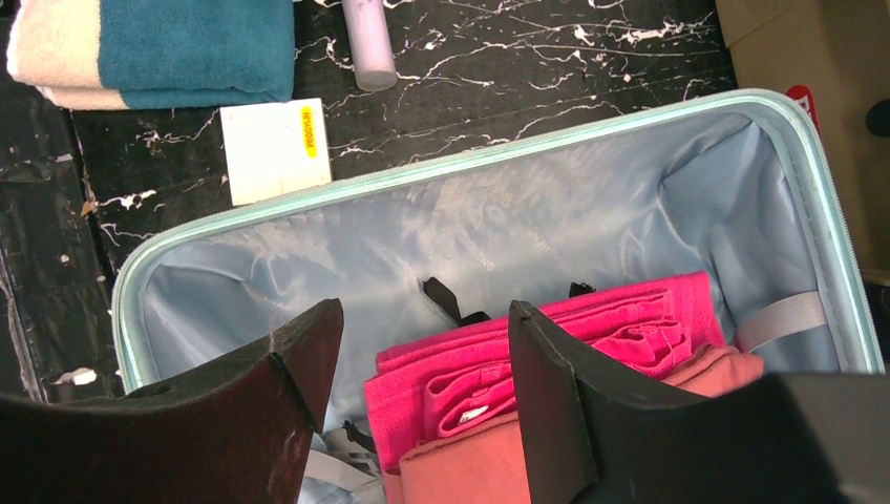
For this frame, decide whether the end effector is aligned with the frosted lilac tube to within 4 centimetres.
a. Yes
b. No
b
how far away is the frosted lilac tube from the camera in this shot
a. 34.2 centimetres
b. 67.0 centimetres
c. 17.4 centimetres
a
